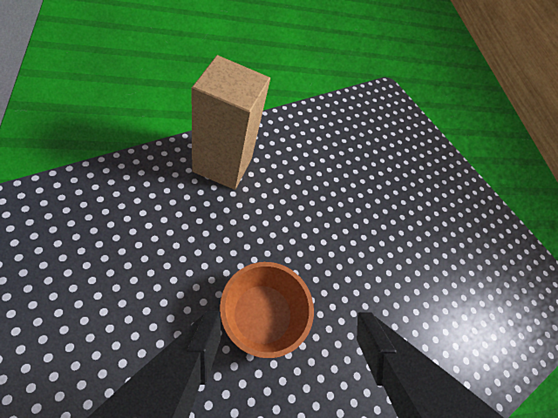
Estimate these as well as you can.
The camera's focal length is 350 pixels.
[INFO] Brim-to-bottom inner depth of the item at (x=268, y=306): 0.020 metres
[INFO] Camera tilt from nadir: 32 degrees
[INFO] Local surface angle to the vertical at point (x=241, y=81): 90 degrees
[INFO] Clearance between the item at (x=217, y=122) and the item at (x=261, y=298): 0.075 metres
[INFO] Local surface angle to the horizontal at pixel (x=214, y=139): 90 degrees
